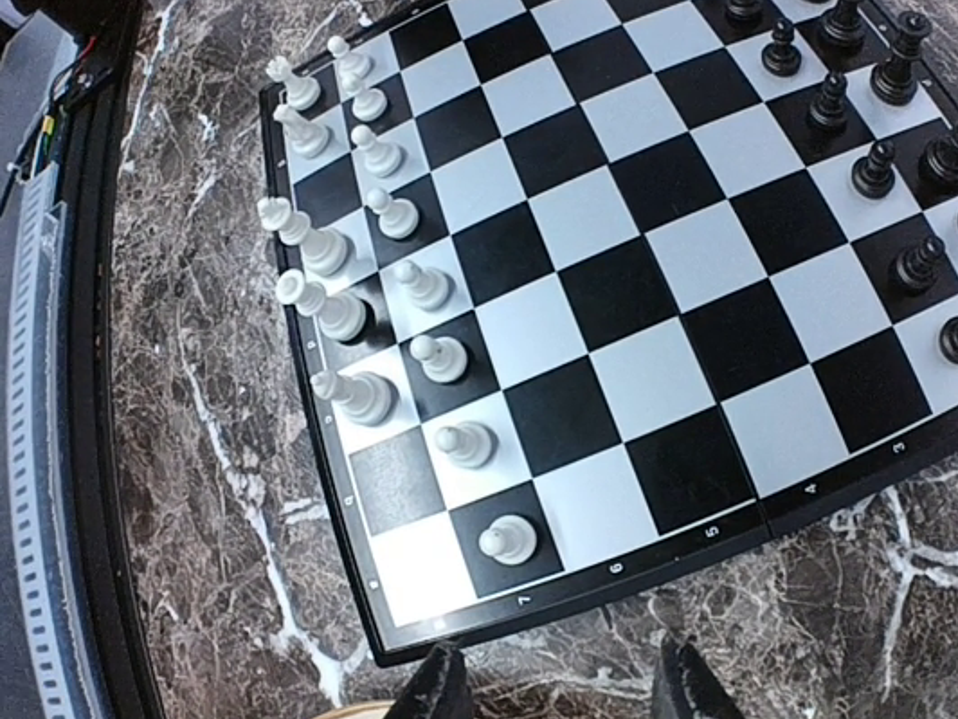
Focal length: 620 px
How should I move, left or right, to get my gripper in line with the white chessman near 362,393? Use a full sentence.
The side of the gripper that the white chessman near 362,393 is on is the left.

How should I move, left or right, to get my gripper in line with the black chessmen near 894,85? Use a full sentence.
The side of the gripper that the black chessmen near 894,85 is on is the right.

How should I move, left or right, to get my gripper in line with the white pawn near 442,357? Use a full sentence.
The side of the gripper that the white pawn near 442,357 is on is the left.

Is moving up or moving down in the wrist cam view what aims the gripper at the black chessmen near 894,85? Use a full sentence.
Per the wrist feed, pointing the jaws at the black chessmen near 894,85 needs a move up.

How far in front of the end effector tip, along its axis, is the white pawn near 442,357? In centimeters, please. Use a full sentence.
In the gripper's forward direction, the gap from the tips to the white pawn near 442,357 measures 12.1 cm.

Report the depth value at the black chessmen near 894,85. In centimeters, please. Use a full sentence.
Along the camera's viewing axis, the black chessmen near 894,85 is 19.0 cm out.

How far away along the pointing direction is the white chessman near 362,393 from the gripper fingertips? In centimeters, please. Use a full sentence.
Along where the gripper points, the separation between its tips and the white chessman near 362,393 is 11.8 cm.

